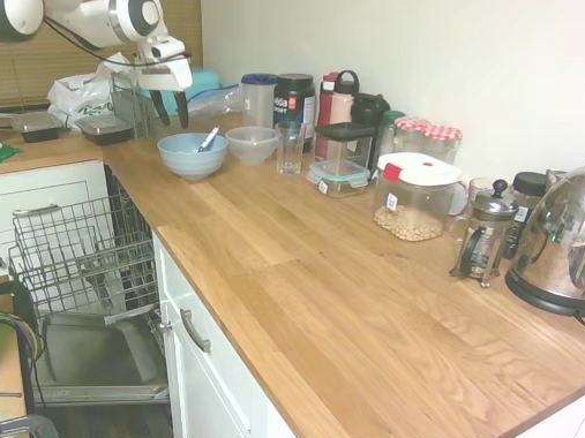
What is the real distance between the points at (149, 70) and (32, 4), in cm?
52.1
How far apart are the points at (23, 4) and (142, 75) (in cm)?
56.3
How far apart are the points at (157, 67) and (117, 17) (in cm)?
17.2
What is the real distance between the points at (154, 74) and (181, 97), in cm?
9.3
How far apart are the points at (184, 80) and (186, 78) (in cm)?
0.7
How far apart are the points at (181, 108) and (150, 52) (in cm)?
14.7
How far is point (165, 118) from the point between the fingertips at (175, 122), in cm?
4.1
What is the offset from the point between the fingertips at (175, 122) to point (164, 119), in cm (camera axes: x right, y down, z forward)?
-3.4, -1.4, 1.9
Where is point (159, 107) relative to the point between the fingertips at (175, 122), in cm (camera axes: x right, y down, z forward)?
-4.3, -4.0, 0.2
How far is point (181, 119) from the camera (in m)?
1.13
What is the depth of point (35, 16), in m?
0.63
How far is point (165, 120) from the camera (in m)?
1.20
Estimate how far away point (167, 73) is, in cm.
106.6
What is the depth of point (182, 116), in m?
1.13
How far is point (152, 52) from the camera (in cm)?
104.0
